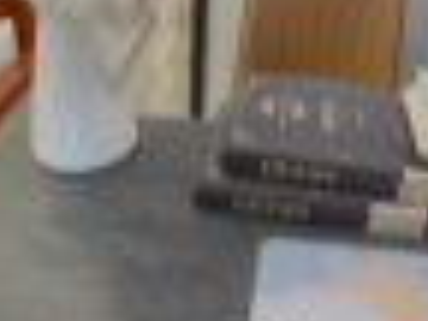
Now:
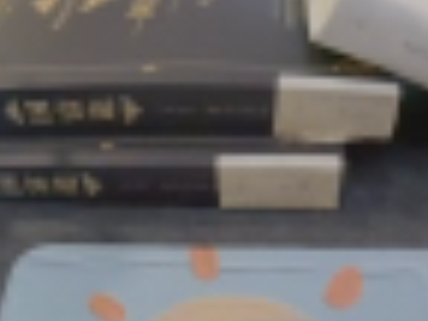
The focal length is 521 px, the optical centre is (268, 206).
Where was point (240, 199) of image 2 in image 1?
[377, 227]
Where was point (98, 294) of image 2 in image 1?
[310, 263]
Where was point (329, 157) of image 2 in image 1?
[421, 212]
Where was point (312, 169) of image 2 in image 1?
[413, 217]
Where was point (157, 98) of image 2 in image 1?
[345, 173]
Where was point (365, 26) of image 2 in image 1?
out of view
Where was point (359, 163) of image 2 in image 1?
out of view
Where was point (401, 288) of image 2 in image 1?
out of view
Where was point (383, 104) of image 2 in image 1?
out of view
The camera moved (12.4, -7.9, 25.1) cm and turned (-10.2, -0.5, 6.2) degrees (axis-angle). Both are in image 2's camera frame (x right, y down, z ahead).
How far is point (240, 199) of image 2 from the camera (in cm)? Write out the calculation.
Match in image 1: (377, 227)
Lens distortion: small
With the camera's turn undone = (377, 227) rotated by (10.2, 0.5, -6.2) degrees = (380, 122)
Shift in x = 380 - 240 = 140 px
Pixels from centre = 380 - 268 = 112 px
Depth = (focal length × move right - pixels from centre × move ahead) / shift = (521 × 12.4 - 112 × 25.1) / 140 = (6460.4 - 2811.2) / 140 = 3649.2 / 140 = 26.1 cm
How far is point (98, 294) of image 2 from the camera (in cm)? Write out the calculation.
Match in image 1: (310, 263)
Lens distortion: too large to triangulate
Estimated depth ≈ 23.3 cm
